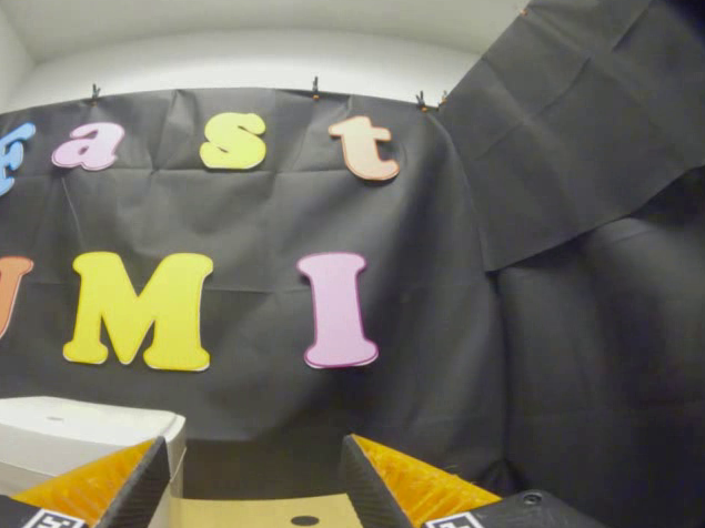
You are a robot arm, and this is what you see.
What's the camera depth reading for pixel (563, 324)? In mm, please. 628
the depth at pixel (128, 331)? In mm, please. 624
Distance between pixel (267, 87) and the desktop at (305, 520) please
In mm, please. 1400
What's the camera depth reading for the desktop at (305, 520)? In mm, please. 495
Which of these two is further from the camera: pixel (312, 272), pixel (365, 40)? pixel (365, 40)
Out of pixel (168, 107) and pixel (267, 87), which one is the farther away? pixel (267, 87)
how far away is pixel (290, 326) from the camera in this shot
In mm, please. 728
